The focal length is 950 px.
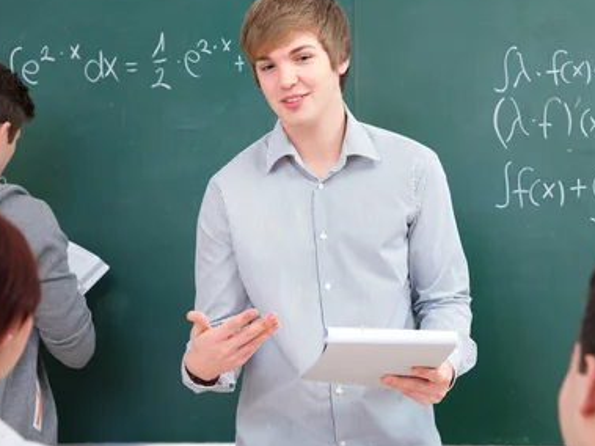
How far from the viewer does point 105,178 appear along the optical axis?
10.0 ft

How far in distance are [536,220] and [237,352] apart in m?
1.18

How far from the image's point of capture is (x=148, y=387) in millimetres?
3008

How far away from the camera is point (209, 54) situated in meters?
3.03

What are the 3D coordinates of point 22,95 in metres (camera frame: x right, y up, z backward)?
(-0.81, 0.38, -2.80)

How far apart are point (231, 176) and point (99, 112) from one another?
833mm

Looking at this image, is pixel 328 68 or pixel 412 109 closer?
pixel 328 68

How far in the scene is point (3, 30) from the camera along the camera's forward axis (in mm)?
3142

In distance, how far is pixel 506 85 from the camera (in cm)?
287

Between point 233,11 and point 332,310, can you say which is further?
point 233,11

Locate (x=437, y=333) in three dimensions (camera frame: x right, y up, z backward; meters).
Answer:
(0.27, -0.21, -1.85)

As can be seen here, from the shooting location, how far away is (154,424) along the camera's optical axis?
9.85 ft

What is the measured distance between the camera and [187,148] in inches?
119

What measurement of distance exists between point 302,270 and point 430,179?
15.5 inches

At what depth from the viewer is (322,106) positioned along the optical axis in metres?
2.34

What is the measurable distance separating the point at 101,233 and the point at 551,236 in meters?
1.40

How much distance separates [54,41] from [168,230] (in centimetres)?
74

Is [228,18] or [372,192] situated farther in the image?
[228,18]

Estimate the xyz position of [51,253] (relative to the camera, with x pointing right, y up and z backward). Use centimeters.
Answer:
(-66, -8, -255)

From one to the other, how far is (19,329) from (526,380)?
1.81 meters

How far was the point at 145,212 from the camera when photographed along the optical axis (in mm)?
3029
